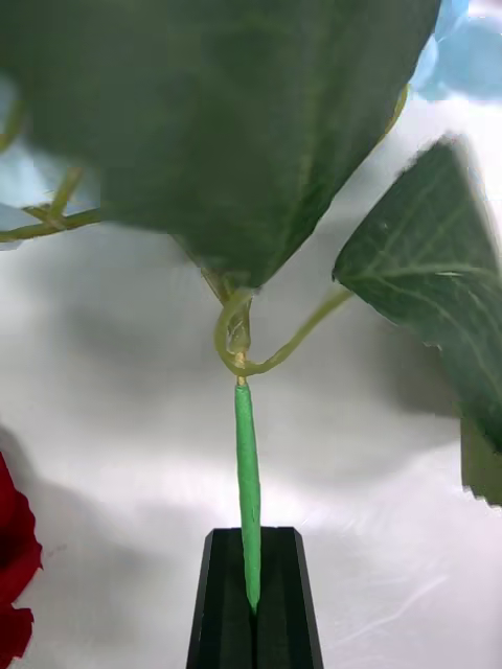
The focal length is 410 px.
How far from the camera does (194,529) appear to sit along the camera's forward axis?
0.447 ft

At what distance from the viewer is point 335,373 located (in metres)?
0.13

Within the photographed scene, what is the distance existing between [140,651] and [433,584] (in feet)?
0.33

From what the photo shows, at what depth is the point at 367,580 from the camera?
13.6 cm

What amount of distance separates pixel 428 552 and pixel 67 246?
156mm

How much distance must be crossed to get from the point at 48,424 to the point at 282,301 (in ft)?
0.29

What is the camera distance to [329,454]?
5.30 inches

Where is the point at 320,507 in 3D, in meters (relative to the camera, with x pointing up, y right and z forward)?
(-0.057, 0.025, 0.135)

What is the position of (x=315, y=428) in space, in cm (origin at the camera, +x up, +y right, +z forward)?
(-3.0, 2.3, 13.4)

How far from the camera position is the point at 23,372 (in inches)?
5.35

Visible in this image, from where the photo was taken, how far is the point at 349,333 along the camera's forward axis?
0.13 metres

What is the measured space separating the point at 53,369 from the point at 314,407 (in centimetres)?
8.7

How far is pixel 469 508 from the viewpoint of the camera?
0.13 m

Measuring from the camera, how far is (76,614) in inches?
5.43

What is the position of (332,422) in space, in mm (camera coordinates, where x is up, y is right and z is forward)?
(-28, 28, 134)

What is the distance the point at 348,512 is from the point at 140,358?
0.09 m

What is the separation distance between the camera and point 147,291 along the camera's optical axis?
0.13 meters
